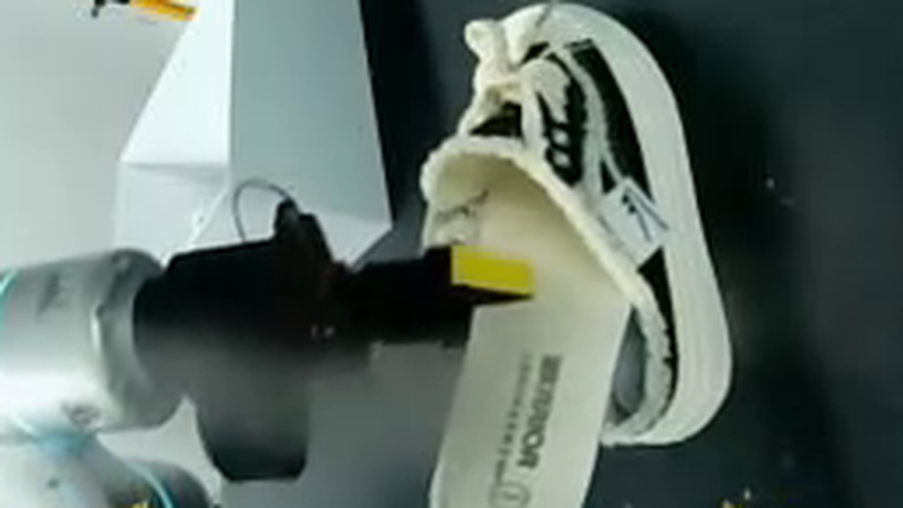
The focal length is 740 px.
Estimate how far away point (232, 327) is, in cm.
32.5
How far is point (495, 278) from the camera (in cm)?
33.4
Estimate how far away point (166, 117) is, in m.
0.80
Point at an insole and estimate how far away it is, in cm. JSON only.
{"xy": [512, 481], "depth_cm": 28.7}
